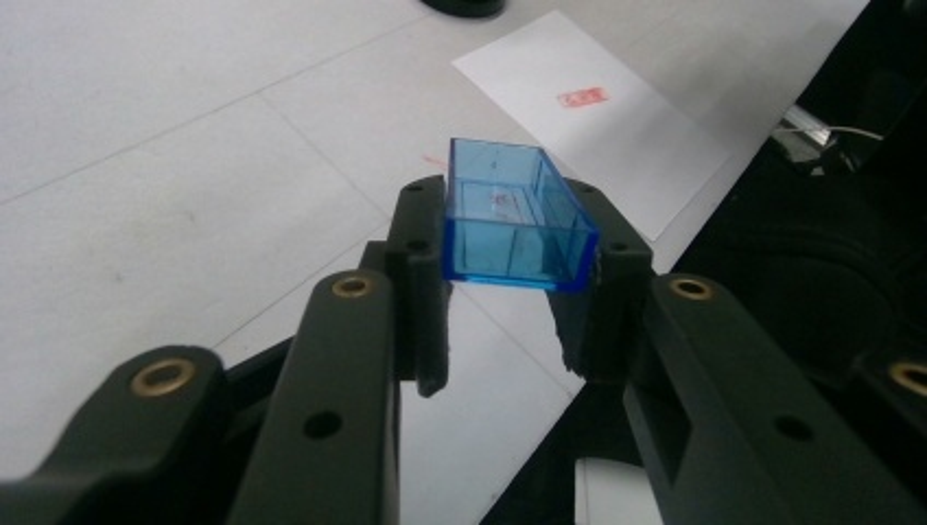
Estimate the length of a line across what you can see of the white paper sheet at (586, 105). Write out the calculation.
True size ≈ 14.7 cm
Edge pixels: (508, 35), (691, 198)
Size in the image = sqrt((691 - 508)^2 + (198 - 35)^2) = 245 px
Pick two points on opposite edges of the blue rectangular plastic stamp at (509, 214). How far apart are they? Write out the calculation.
True size ≈ 2.8 cm
Edge pixels: (446, 207), (594, 224)
Size in the image = sqrt((594 - 446)^2 + (224 - 207)^2) = 149 px
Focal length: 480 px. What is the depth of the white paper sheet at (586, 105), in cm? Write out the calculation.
Depth = focal length * true size / size in the image = 480 * 14.7 / 245 = 28.8 cm
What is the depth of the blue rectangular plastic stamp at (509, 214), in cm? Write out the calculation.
Depth = focal length * true size / size in the image = 480 * 2.8 / 149 = 9.0 cm
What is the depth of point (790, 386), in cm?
5.8
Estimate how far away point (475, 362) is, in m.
0.19
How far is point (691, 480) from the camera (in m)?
0.06
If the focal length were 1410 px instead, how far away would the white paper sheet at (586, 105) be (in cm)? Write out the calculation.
Depth = focal length * true size / size in the image = 1410 * 14.7 / 245 = 84.6 cm
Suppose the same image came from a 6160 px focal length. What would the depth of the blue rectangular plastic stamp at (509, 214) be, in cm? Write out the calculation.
Depth = focal length * true size / size in the image = 6160 * 2.8 / 149 = 115.8 cm
